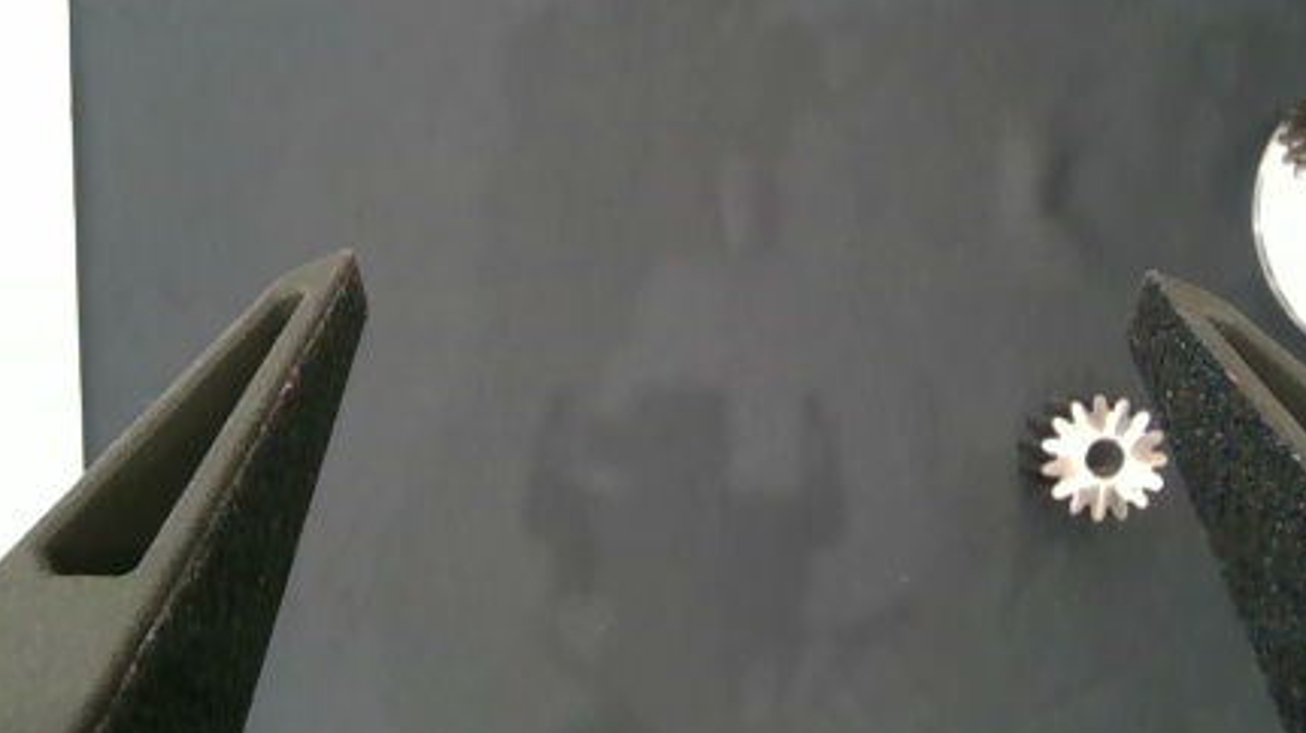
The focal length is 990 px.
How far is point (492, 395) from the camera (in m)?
0.43
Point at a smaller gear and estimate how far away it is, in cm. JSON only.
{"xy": [1101, 467], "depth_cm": 41.7}
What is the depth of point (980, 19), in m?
0.43
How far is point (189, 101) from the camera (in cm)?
43.7
